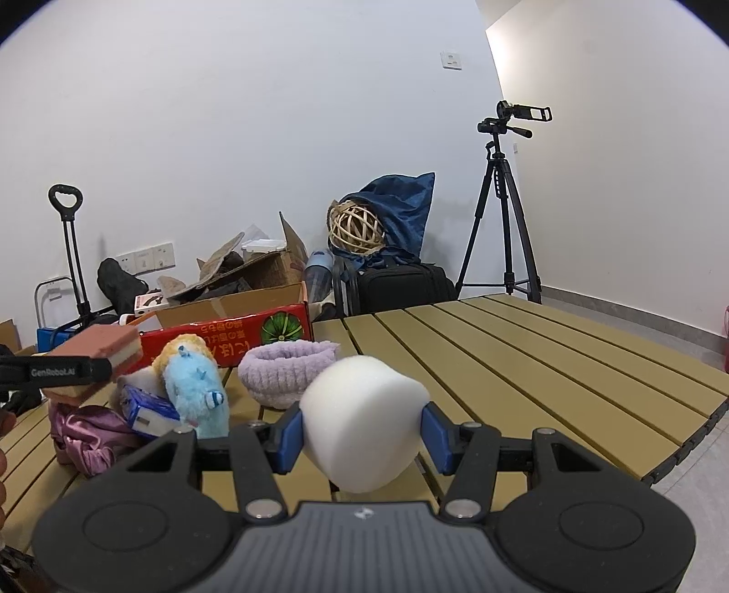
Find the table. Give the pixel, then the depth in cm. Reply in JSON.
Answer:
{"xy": [546, 365], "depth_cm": 32.7}

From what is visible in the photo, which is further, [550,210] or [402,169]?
[550,210]

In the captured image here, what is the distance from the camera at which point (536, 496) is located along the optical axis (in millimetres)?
56

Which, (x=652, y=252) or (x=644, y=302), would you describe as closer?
(x=652, y=252)

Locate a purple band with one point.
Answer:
(287, 369)

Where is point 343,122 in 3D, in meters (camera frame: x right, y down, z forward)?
(-0.082, -0.760, 1.082)

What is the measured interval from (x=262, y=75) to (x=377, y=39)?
49.6cm

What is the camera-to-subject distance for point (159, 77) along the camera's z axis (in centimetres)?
88.1

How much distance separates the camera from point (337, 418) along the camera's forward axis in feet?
0.38

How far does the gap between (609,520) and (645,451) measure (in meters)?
0.20

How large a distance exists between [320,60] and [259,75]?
9.64 inches

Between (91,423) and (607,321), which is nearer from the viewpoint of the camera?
(91,423)

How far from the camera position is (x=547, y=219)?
228.2cm

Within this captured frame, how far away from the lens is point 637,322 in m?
1.68

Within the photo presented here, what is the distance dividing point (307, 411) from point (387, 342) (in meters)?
0.35

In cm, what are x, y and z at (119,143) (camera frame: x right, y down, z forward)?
(-97.1, -73.2, 91.9)

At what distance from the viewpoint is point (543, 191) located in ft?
7.33

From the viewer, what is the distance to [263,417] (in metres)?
0.30

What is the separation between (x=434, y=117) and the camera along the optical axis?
3.711 feet

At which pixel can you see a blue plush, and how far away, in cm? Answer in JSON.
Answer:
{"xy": [196, 387], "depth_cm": 22.3}
